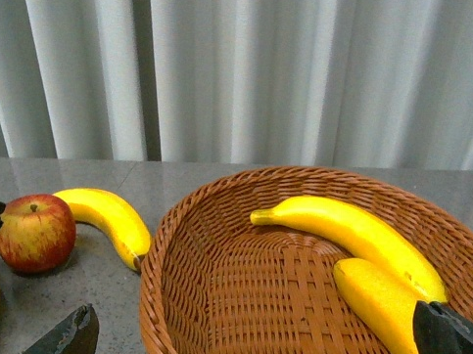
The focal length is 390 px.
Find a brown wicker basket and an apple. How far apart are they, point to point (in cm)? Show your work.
Brown wicker basket: pixel (258, 350), depth ≈ 28.0 cm
Apple: pixel (36, 236), depth ≈ 34.4 cm
Difference across the image ≈ 20.5 cm
Depth difference = 34.4 - 28.0 = 6.4 cm
Straight-line distance = √(difference across the image² + depth difference²) = √(20.5² + 6.4²) = 21.5 cm
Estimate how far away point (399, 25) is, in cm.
54.8
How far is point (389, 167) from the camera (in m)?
0.628
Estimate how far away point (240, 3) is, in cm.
52.5
